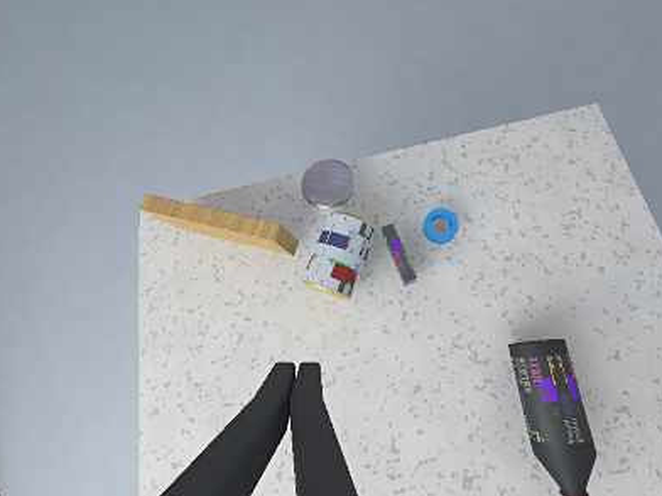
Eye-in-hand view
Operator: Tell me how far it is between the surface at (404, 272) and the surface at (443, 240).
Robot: 80 millimetres.
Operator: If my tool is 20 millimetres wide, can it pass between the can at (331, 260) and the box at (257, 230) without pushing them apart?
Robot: Yes.
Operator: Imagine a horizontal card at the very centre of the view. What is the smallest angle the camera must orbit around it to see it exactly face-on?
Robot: 19°.
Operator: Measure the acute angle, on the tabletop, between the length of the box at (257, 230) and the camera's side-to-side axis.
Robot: 16°.
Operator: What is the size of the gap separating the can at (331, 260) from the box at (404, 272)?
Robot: 9 millimetres.
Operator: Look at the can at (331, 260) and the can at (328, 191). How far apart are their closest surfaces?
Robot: 14 millimetres.
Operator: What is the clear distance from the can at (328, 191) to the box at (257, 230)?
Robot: 55 millimetres.
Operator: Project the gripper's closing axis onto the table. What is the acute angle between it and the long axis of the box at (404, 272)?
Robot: 69°.
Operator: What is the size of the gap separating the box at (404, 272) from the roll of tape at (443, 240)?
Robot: 42 millimetres.
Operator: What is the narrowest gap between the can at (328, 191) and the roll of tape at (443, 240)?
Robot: 116 millimetres.
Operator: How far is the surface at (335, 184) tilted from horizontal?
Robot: 0°.
